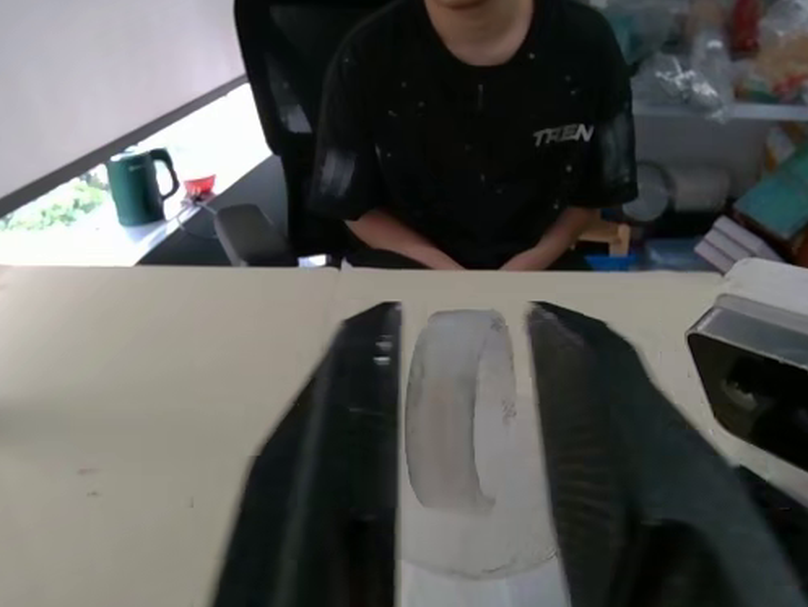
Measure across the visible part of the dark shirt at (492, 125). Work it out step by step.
True span ≈ 45.3 cm
Edge pixels: (319, 141), (630, 114)
Apparent span = √((630 - 319)² + (141 - 114)²) = 312 px
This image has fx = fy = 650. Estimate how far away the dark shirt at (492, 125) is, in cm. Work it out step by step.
Depth = focal length · true span / apparent span = 650 · 45.3 / 312 = 94.4 cm
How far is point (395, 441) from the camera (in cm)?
6.9
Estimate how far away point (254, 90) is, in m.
1.161
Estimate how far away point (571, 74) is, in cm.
87.6
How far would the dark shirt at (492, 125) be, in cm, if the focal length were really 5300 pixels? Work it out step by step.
Depth = focal length · true span / apparent span = 5300 · 45.3 / 312 = 769.5 cm
